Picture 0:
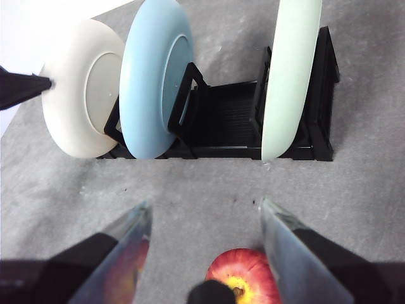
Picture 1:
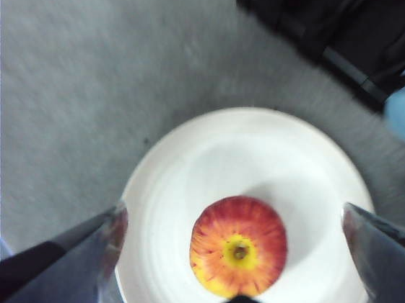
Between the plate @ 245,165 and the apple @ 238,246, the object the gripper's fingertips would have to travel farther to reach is the plate.
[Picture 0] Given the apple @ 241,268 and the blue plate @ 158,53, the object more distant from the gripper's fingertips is the blue plate.
